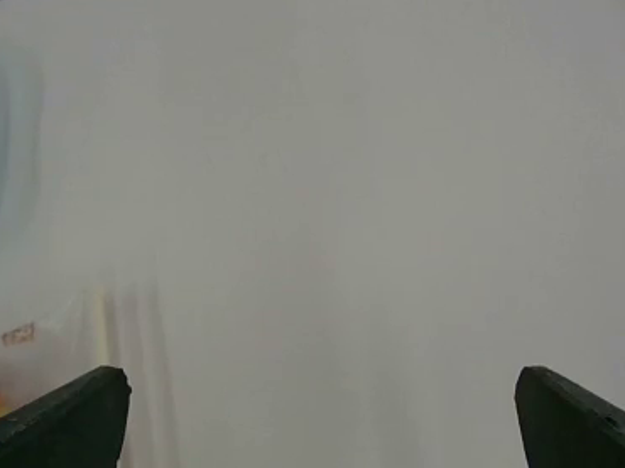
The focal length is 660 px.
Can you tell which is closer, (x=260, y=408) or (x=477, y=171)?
(x=260, y=408)

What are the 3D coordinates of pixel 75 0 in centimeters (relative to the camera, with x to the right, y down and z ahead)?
(-23.7, -23.2, 68.7)

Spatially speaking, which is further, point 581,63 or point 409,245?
point 581,63

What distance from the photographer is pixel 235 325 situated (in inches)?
18.69

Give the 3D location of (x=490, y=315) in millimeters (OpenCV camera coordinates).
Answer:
(119, 54, 434)

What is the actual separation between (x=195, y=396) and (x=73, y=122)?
293 millimetres

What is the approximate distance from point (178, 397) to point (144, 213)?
0.525ft

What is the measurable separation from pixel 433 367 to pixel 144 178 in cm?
28.8

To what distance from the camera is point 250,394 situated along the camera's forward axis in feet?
1.468

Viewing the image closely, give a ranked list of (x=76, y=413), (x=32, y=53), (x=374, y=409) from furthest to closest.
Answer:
(x=32, y=53)
(x=374, y=409)
(x=76, y=413)

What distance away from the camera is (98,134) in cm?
59.4

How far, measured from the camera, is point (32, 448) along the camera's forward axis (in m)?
0.100

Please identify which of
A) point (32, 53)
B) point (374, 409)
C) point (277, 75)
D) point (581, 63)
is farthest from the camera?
point (32, 53)

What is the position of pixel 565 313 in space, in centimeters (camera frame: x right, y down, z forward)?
(16.5, 5.2, 42.2)

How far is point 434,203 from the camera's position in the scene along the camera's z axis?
0.483m

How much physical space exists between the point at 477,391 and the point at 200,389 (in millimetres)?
189

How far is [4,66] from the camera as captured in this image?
26.25 inches

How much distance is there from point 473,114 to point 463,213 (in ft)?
0.287

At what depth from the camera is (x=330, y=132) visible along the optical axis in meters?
0.535

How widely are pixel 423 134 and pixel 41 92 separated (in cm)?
36.5

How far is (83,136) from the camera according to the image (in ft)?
1.962

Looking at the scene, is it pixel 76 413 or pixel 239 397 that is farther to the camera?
pixel 239 397

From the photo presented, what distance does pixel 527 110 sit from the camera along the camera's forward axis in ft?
1.645
